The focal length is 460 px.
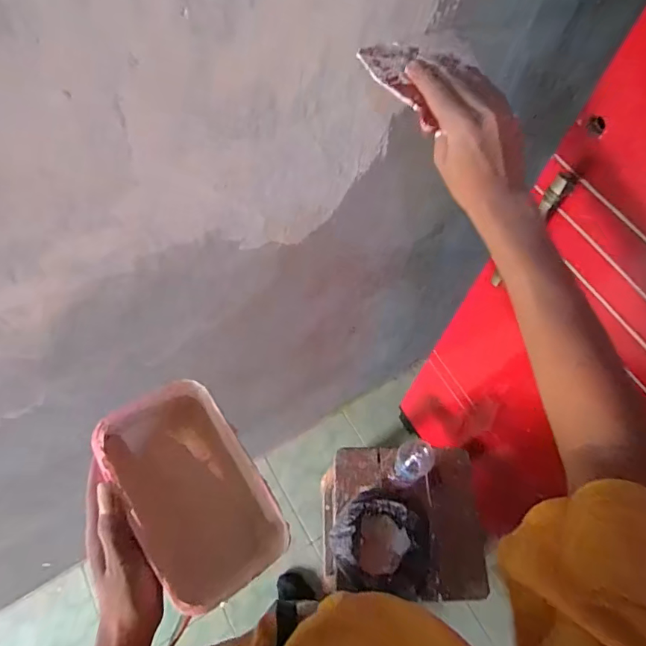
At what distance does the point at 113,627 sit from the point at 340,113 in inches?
20.40

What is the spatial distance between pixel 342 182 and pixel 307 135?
104mm

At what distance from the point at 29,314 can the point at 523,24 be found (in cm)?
63.8

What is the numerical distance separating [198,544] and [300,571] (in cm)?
97.9

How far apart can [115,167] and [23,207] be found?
81mm

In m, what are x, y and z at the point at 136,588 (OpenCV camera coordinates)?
(-0.154, 0.219, 0.378)

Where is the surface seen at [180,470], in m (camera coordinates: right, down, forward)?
(-0.147, 0.151, 0.470)

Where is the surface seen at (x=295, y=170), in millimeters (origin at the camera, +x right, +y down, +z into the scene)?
(-32, -177, 529)

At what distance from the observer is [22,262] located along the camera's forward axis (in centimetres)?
41.5

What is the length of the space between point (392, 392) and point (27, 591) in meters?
1.137

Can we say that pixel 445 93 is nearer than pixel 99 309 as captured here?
Yes

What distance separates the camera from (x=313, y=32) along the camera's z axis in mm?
394

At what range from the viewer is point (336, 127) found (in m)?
0.507

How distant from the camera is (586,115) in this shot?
478 millimetres

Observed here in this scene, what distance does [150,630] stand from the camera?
0.394 metres

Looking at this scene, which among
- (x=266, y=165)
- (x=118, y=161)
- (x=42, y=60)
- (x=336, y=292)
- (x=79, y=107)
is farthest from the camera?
(x=336, y=292)

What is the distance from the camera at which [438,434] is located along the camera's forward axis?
118.1cm

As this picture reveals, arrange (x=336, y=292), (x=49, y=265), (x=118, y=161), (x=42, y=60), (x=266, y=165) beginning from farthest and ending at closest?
(x=336, y=292) → (x=266, y=165) → (x=49, y=265) → (x=118, y=161) → (x=42, y=60)

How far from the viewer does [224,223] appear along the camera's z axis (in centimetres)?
53.2

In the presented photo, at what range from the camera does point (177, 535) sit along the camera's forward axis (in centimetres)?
45.3

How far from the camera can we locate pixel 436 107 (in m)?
0.423

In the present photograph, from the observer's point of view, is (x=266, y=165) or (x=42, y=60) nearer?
(x=42, y=60)

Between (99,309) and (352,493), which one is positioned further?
(352,493)
